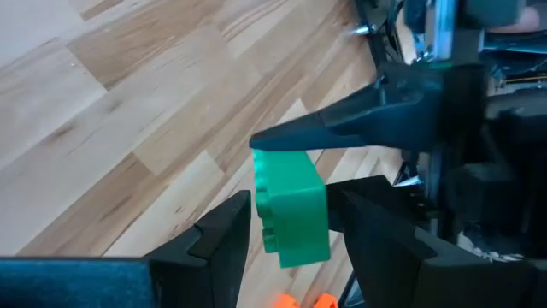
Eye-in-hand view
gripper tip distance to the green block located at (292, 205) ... 1.5 cm
